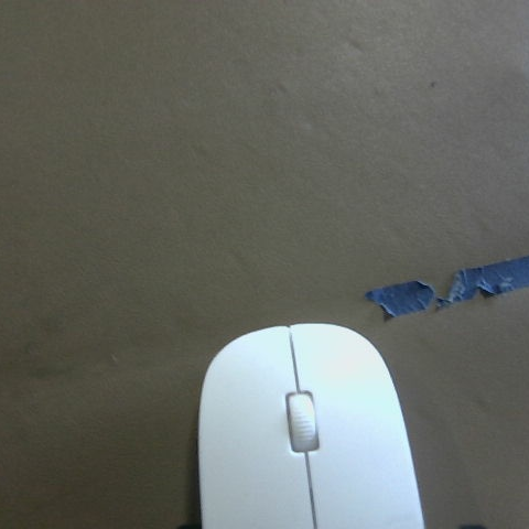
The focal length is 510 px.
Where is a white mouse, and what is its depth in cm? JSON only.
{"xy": [305, 445], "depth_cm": 13.8}
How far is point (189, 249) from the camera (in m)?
0.164
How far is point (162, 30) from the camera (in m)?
0.178
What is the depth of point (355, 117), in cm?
17.5
